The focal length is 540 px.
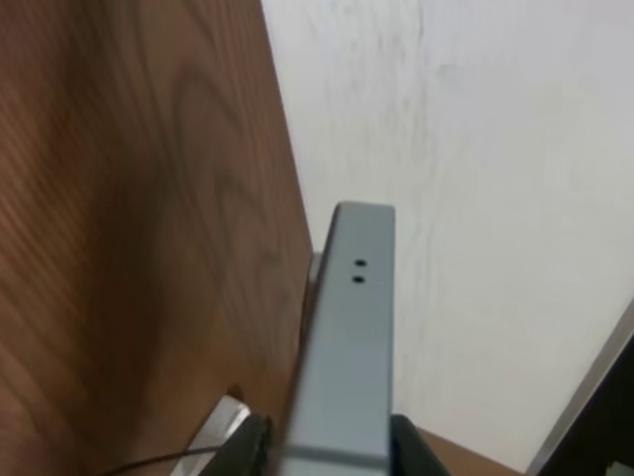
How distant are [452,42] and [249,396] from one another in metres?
0.49

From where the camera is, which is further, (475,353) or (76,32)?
(475,353)

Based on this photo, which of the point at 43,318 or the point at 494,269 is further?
the point at 494,269

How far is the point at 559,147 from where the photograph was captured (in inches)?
16.34

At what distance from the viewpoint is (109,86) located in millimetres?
344

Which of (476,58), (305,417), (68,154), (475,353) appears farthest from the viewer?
(475,353)

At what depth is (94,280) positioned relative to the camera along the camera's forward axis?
38.4cm

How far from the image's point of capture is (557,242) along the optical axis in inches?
19.36

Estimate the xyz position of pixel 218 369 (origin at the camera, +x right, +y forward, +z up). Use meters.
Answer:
(-0.109, 0.588, -0.146)

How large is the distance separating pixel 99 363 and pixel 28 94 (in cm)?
21.4

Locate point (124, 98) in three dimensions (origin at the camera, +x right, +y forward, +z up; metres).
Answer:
(-0.127, 0.357, 0.092)

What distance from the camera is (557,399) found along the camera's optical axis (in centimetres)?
69.4

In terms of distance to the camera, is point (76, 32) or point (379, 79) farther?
point (379, 79)

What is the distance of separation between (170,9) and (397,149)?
231mm

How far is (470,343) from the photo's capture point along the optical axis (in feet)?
2.28

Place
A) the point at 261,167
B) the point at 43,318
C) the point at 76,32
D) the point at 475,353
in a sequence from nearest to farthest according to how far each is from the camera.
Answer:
1. the point at 76,32
2. the point at 43,318
3. the point at 261,167
4. the point at 475,353

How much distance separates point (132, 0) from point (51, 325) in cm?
21.8

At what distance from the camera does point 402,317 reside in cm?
72.8

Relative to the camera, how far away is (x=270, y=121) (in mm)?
522

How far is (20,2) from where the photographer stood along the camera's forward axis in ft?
0.92

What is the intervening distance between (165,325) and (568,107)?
37.2 cm

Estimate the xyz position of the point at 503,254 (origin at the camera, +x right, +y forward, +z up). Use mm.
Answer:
(189, 540, -17)

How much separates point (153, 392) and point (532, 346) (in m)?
0.43
